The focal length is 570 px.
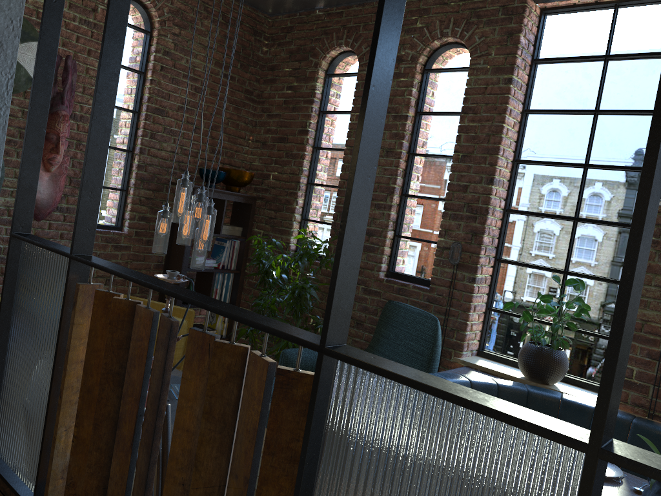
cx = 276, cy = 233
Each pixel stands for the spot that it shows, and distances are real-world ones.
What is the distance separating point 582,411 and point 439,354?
0.82 meters

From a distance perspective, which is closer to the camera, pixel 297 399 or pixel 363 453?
pixel 363 453

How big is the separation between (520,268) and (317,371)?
3424mm

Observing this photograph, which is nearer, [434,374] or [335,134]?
[434,374]

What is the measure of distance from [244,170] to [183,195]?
8.03 ft

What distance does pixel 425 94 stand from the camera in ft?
13.9

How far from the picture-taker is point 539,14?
3823 millimetres

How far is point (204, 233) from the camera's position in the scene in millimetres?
2915

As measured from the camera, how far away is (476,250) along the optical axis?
12.3ft

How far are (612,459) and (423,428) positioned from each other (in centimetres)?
22

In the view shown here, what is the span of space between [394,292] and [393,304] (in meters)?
0.18

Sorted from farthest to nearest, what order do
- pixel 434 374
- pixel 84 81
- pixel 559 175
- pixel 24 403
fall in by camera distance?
pixel 84 81 → pixel 559 175 → pixel 434 374 → pixel 24 403

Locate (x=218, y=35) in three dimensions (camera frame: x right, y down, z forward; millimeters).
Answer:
(-496, -1678, 4821)

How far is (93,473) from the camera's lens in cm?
116

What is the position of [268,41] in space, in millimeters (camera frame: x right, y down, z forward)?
(-74, -1757, 5199)

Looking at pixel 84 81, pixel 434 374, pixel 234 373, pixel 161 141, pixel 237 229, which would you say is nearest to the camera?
pixel 234 373

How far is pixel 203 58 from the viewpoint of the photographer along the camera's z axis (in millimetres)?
4736

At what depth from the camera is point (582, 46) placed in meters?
3.67

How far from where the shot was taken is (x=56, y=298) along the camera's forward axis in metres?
1.37

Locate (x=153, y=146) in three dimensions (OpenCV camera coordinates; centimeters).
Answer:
(-97, -69, 452)

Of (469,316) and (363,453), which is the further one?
(469,316)

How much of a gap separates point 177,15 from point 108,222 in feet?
5.64

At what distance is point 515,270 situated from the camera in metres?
3.84
